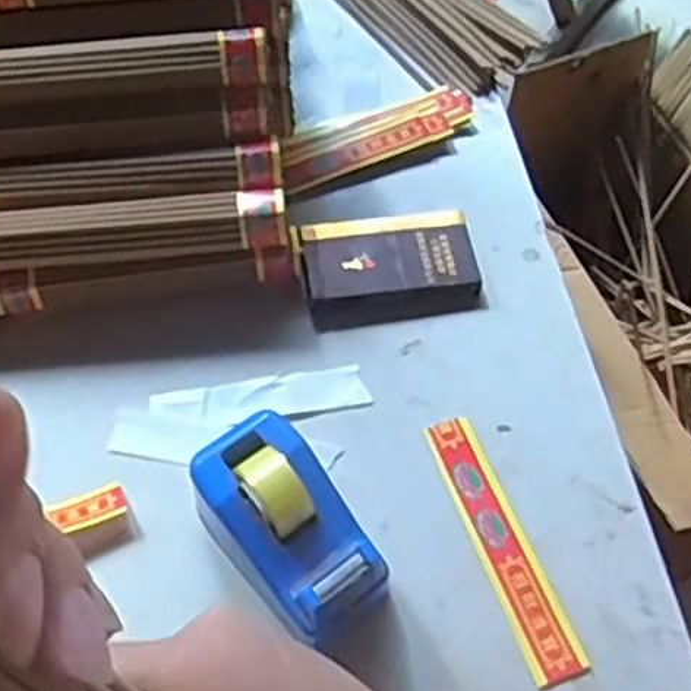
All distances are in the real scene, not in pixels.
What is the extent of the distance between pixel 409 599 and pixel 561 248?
442mm

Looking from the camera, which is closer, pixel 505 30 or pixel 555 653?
pixel 555 653

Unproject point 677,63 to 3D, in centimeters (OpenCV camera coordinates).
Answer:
(31.3, -26.6, 84.1)

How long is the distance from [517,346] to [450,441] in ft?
0.24

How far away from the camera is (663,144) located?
888 mm

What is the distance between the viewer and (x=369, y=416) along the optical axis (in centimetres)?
49.7

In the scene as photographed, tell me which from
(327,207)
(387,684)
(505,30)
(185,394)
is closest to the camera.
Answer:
(387,684)

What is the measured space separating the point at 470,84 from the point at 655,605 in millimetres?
353

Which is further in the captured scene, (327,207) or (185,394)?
(327,207)

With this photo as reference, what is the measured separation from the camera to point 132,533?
46.0cm

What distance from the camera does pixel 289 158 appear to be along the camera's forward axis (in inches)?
22.78

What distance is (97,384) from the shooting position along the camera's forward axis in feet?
1.70

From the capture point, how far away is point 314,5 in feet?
2.13

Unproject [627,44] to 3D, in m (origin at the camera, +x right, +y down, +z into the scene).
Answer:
(0.263, -0.281, 0.831)

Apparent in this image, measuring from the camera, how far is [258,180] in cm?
51.4

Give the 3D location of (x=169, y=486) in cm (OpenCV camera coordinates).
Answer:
(-9.0, 7.2, 47.0)

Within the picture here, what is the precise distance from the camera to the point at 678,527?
651mm

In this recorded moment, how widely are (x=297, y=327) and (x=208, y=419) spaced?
0.249ft

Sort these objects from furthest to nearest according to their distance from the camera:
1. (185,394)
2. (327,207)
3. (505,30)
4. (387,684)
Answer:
(505,30)
(327,207)
(185,394)
(387,684)

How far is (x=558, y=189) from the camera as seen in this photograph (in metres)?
0.86

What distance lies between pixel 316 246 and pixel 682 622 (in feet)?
0.90

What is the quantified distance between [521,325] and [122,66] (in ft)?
0.89

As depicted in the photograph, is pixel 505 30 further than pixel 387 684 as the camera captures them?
Yes
